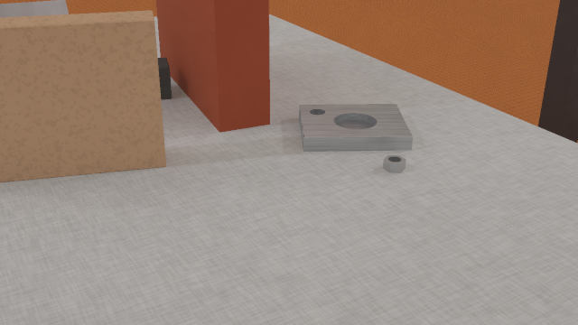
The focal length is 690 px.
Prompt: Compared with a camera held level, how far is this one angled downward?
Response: Approx. 26 degrees.

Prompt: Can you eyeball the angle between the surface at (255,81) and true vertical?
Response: Approx. 0 degrees.

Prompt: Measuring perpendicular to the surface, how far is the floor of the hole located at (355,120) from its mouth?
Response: Approx. 0.6 cm.

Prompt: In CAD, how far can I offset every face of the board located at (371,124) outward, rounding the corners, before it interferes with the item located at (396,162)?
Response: Approx. 2.2 cm.

